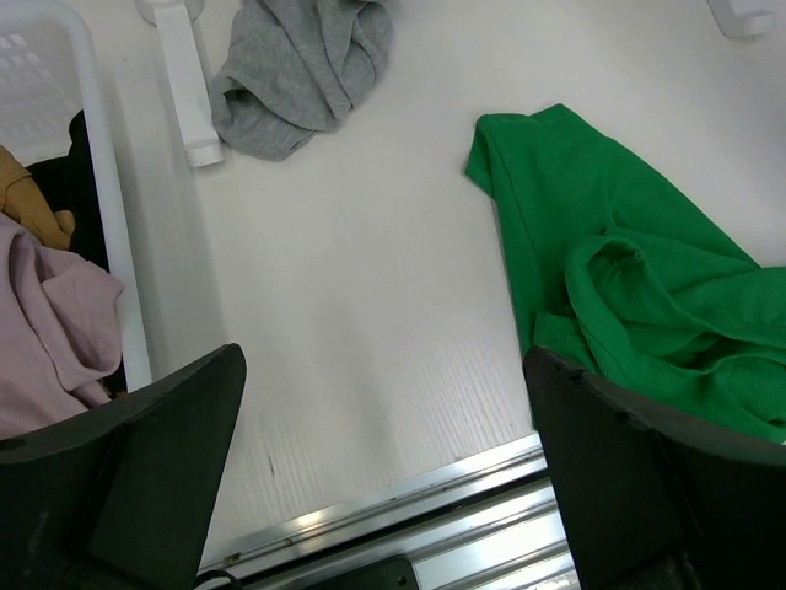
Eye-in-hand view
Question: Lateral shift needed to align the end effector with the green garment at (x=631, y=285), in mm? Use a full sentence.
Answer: The sideways correction needed to align the end effector with the green garment at (x=631, y=285) is 173 mm right.

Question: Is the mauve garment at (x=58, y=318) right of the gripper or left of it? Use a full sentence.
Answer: The mauve garment at (x=58, y=318) is positioned to the gripper's left.

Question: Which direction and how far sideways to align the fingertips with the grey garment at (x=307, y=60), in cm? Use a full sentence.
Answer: Laterally, the grey garment at (x=307, y=60) lies away from the gripper tips by 7.3 cm left.

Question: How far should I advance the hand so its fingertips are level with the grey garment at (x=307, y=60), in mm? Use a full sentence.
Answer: In the pointing direction, the distance still to close between the jaws and the grey garment at (x=307, y=60) is 328 mm.

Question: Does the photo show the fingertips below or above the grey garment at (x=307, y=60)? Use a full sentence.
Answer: In the photo, the fingertips are below the grey garment at (x=307, y=60).

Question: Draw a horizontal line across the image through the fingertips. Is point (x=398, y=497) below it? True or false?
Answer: True.

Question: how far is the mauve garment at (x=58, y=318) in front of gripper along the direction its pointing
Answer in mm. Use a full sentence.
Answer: The forward offset of the mauve garment at (x=58, y=318) from the gripper's fingertips along the tool axis is 84 mm.

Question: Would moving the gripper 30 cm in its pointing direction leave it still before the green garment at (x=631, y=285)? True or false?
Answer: False

